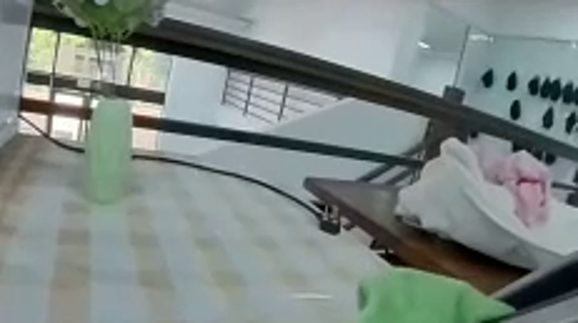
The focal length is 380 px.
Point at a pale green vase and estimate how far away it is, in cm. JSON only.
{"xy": [111, 113], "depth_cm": 41.2}
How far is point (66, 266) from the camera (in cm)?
29.4
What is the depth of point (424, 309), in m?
0.146
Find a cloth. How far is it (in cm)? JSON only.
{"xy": [411, 314], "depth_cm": 14.4}
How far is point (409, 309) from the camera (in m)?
0.146
